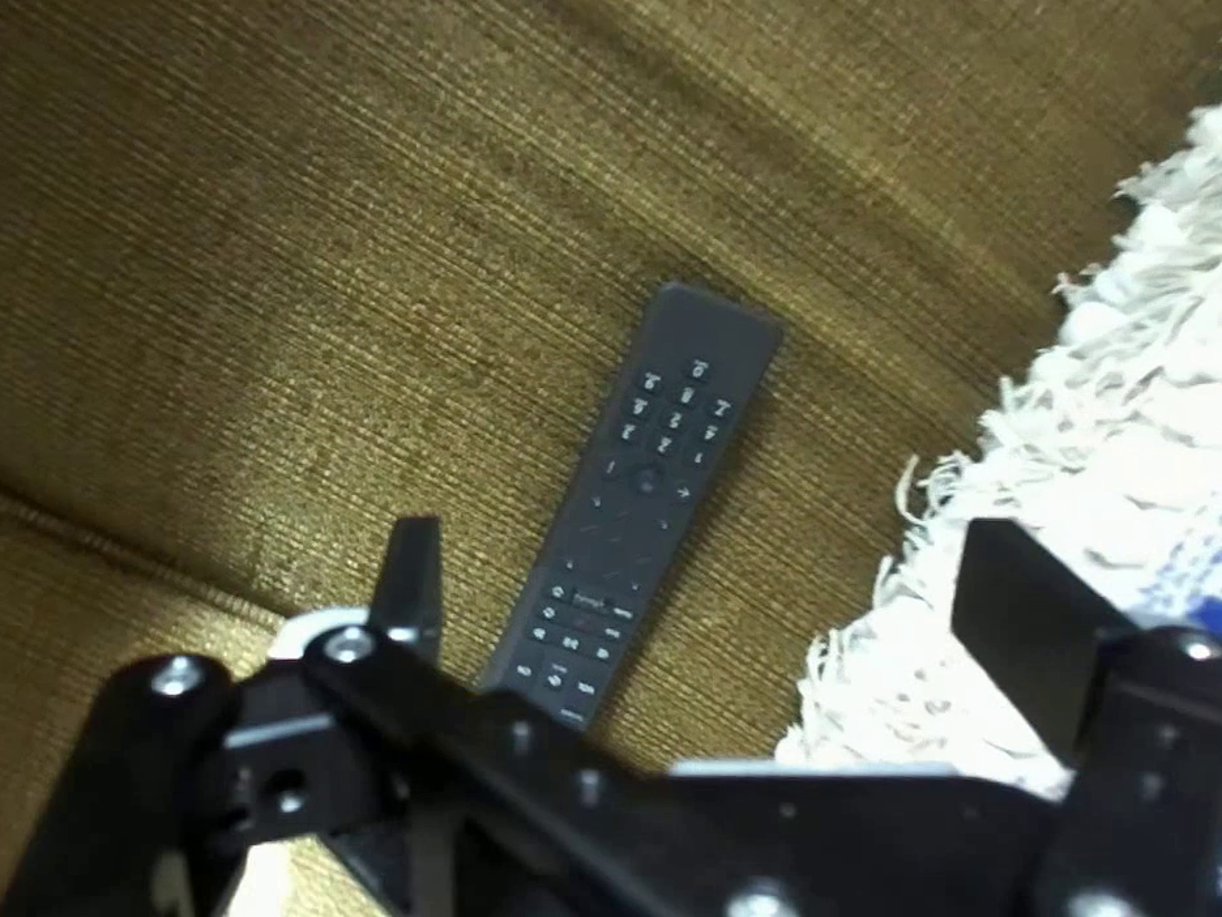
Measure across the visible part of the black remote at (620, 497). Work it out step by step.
Actual size ≈ 4.7 cm
Edges: (573, 475), (691, 530)
Size in the image = sqrt((691 - 573)^2 + (530 - 475)^2) = 130 px
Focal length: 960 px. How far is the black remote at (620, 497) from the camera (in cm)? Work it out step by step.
Depth = focal length * actual size / size in the image = 960 * 4.7 / 130 = 34.7 cm
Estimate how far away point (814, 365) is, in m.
0.344
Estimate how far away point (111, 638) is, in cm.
35.1
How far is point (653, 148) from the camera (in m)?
0.321
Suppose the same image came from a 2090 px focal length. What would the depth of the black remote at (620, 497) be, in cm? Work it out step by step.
Depth = focal length * actual size / size in the image = 2090 * 4.7 / 130 = 75.6 cm
